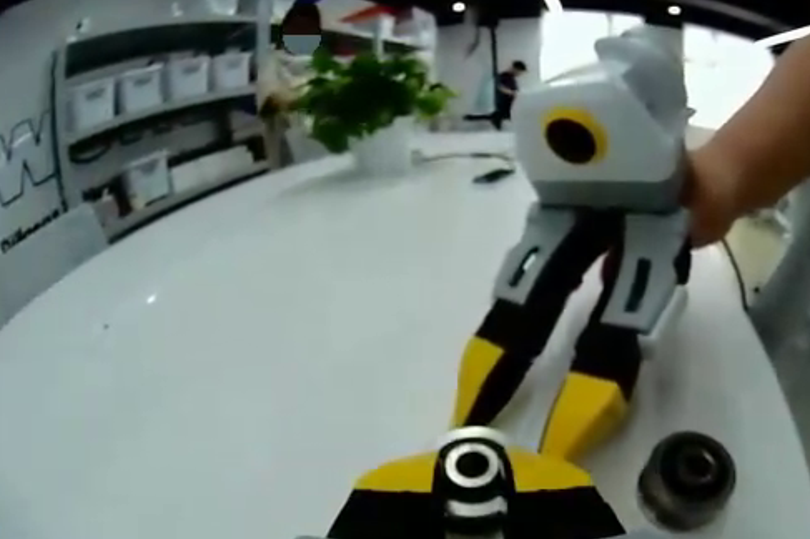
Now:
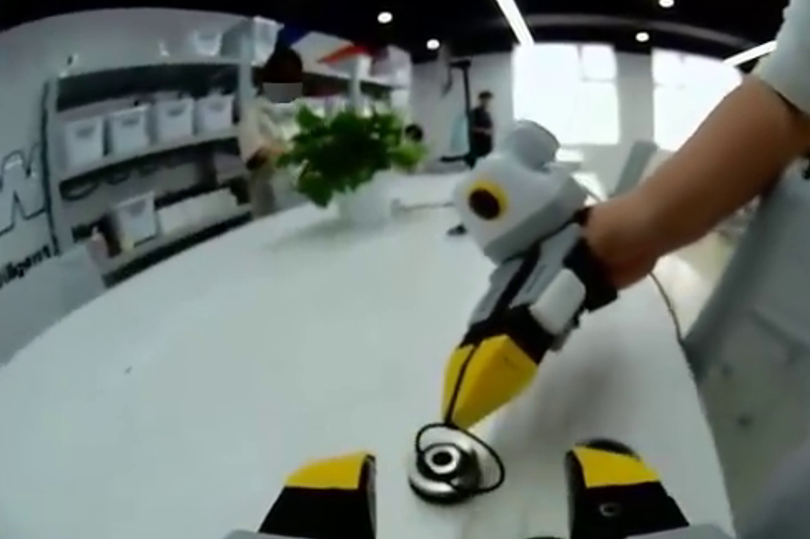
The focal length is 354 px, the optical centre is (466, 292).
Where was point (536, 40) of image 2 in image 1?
[565, 7]
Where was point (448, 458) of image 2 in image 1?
[482, 464]
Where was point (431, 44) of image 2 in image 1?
[457, 6]
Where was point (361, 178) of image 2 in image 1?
[380, 123]
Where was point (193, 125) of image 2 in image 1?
[209, 83]
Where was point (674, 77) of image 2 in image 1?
[705, 54]
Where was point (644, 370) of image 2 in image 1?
[716, 344]
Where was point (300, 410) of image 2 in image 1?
[285, 376]
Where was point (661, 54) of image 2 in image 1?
[692, 29]
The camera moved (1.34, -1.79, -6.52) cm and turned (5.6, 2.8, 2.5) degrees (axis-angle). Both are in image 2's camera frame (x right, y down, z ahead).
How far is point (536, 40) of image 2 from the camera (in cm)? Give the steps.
Match in image 1: (565, 7)
Lens distortion: too large to triangulate
Depth by eye: about 389.9 cm
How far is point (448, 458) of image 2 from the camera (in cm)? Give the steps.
Match in image 1: (482, 464)
Lens distortion: too large to triangulate
Depth by eye: about 18.4 cm
